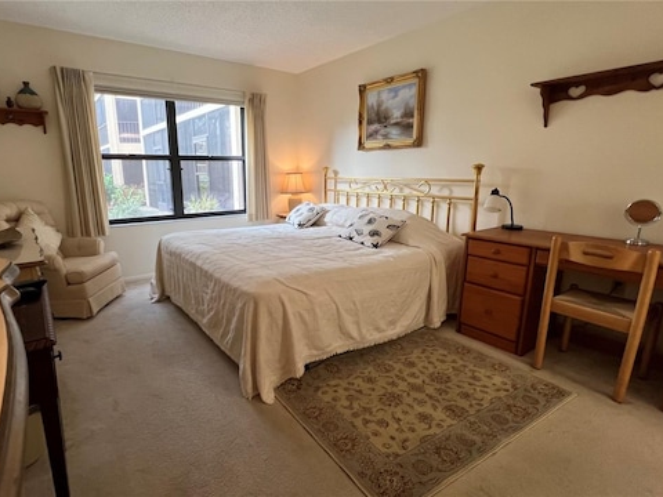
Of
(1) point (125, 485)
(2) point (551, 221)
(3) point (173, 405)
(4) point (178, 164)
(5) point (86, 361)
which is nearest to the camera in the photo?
(1) point (125, 485)

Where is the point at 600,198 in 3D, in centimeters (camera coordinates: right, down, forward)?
(174, -33, 260)

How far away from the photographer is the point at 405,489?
1.46 meters

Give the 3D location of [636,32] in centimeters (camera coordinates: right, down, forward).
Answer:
(178, -128, 237)

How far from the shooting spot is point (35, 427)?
1373mm

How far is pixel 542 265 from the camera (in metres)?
2.41

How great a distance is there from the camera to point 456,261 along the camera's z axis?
309 centimetres

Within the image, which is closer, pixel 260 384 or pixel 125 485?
pixel 125 485

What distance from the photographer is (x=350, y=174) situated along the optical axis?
429 centimetres

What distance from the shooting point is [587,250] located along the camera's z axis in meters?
2.08

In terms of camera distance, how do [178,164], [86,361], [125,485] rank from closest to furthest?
1. [125,485]
2. [86,361]
3. [178,164]

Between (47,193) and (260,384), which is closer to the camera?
(260,384)

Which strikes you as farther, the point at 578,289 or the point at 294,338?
the point at 578,289

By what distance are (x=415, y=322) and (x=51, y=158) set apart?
3637 millimetres

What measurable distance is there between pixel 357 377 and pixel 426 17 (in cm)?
298

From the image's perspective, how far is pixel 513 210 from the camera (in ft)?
9.89

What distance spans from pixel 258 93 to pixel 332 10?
168cm

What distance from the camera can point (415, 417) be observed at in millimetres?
1869

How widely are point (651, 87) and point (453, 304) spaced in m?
1.81

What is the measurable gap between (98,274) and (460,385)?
2.93 meters

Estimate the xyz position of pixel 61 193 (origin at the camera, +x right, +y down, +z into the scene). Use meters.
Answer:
(-2.69, -0.54, 3.31)

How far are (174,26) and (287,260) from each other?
245 cm

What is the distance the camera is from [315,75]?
4.51 m
